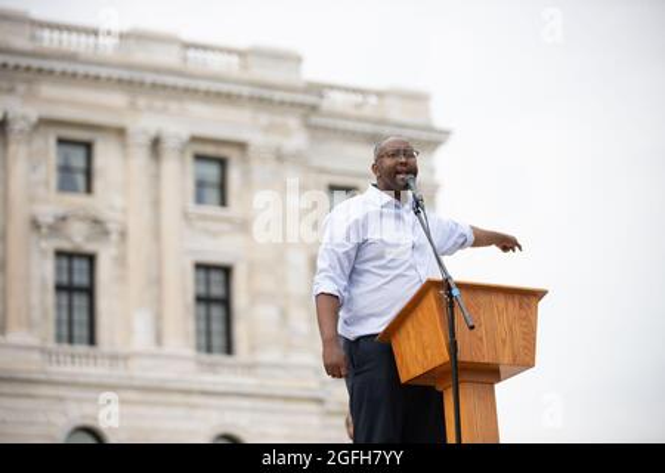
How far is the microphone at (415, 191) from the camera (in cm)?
1279.7
